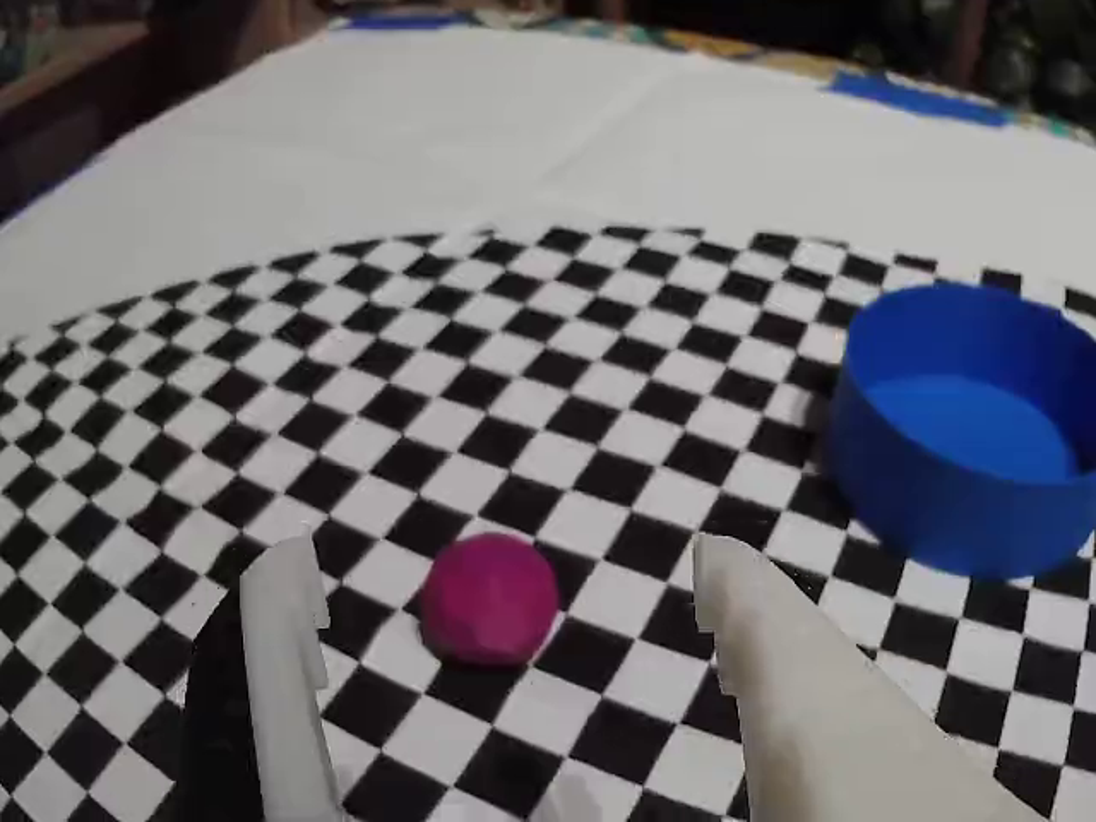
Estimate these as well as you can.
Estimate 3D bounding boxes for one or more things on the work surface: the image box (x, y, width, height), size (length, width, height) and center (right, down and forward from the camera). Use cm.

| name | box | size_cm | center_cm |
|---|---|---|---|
| magenta round object | [421, 534, 137, 130] | [3.3, 2.6, 3.1] | [-1.5, 5.1, 22.6] |

